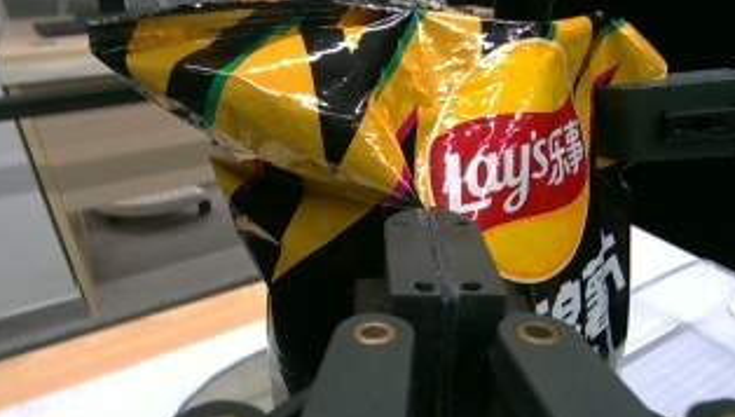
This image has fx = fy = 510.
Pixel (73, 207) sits 138.4 cm from the camera.
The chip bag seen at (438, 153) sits 12.8 cm from the camera.
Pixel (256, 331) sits 52.4 cm from the camera.
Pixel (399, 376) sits 6.0 cm from the camera.
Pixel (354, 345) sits 6.6 cm from the camera.
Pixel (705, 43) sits 110.4 cm from the camera.
